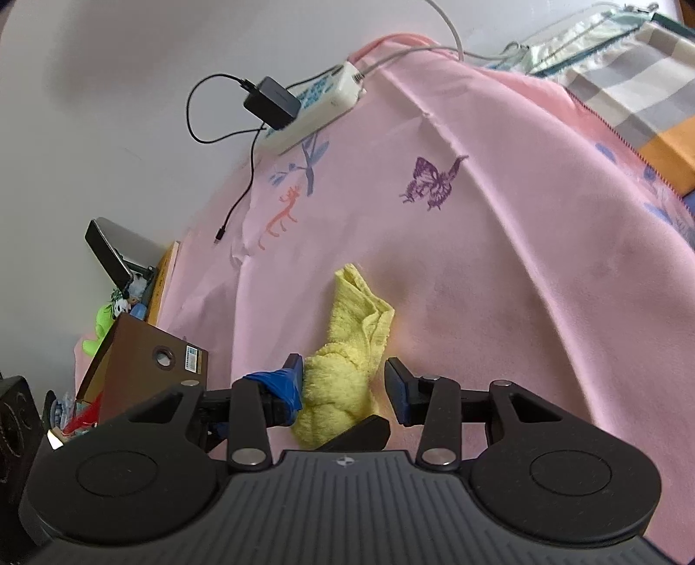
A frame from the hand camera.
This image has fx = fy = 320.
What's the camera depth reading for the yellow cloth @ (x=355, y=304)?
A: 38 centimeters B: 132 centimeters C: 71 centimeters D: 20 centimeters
D: 20 centimeters

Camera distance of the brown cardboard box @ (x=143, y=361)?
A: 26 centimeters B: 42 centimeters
A: 26 centimeters

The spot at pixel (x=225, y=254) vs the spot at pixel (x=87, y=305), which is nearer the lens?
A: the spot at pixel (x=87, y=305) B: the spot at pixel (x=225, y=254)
B: the spot at pixel (x=225, y=254)

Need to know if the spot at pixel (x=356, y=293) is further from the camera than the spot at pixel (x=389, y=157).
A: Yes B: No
B: No

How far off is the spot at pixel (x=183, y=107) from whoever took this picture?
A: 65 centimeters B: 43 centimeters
B: 43 centimeters

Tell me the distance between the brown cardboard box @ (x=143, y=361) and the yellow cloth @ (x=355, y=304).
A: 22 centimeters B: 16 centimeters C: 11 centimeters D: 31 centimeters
A: 22 centimeters

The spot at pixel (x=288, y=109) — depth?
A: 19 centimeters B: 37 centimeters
B: 37 centimeters

